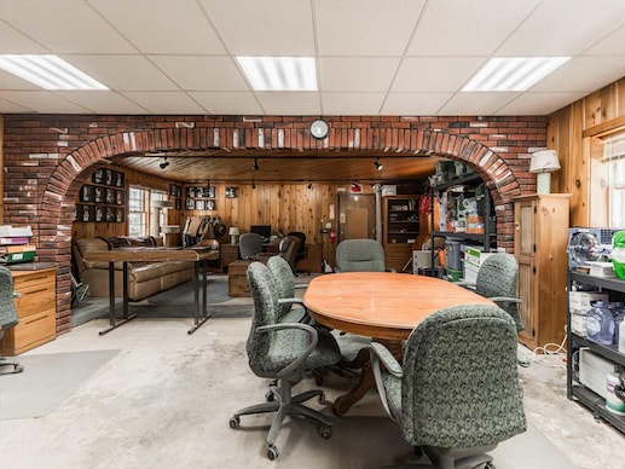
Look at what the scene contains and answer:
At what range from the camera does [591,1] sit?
6.29 feet

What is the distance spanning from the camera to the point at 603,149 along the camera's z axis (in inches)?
126

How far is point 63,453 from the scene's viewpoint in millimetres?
1973

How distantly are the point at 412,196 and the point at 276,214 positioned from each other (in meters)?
3.72

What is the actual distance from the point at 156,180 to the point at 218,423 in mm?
7548

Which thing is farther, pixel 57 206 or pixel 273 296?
pixel 57 206

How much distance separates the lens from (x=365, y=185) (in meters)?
9.27

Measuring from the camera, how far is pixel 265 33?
2.34m

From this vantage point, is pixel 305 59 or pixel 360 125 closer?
pixel 305 59

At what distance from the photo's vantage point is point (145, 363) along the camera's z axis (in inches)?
128

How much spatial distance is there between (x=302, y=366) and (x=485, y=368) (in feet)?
3.29

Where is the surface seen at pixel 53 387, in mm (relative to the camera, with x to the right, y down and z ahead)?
(-2011, 1197, 2798)

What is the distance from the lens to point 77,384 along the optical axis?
2.83 m

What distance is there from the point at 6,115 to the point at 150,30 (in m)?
3.02

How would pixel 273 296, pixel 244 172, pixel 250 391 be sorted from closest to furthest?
pixel 273 296 < pixel 250 391 < pixel 244 172

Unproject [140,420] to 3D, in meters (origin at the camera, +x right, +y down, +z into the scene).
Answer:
(-1.12, 1.22, 2.31)

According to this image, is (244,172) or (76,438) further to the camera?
(244,172)

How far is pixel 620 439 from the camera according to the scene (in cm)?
195

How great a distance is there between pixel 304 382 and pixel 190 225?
7.13m

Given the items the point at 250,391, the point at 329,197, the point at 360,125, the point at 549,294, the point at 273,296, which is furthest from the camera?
the point at 329,197

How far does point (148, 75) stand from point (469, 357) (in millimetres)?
3239

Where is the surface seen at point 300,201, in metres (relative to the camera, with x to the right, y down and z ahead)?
(-0.30, -0.90, 9.48)

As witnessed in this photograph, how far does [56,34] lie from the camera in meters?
2.45
